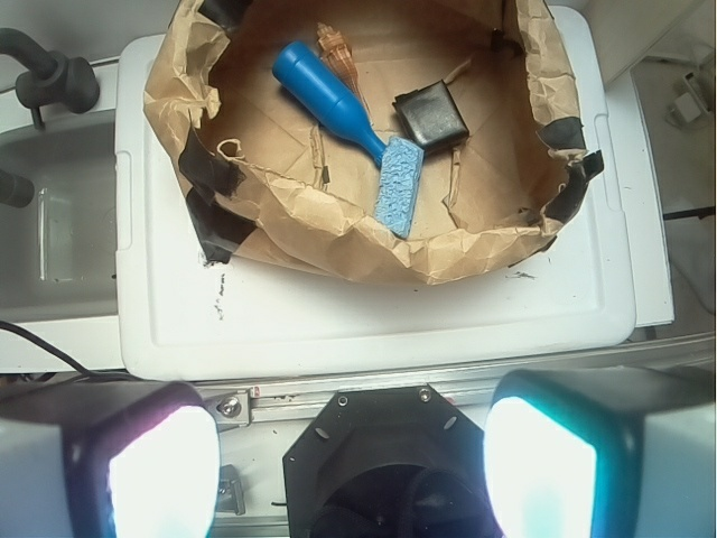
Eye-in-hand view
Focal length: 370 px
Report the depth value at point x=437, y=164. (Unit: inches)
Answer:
Approximately 11.5 inches.
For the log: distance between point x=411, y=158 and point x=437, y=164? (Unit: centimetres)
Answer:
Approximately 3.3 centimetres.
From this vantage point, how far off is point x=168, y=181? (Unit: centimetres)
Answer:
Approximately 30.6 centimetres.
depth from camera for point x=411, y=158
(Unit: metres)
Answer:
Approximately 0.271 metres.
